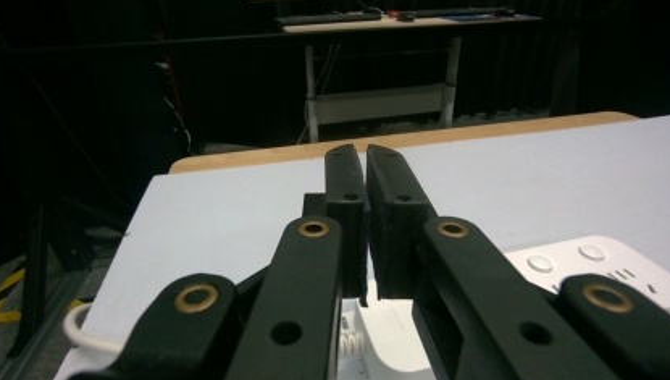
Which is the far one, pixel column 205, row 49 or pixel column 194, row 246?
Pixel column 205, row 49.
Is pixel column 226, row 57 at less than 1.1 m from the camera?
No.
Would you say pixel column 149, row 293 lies more than 0.4 m from where the camera is?
No.
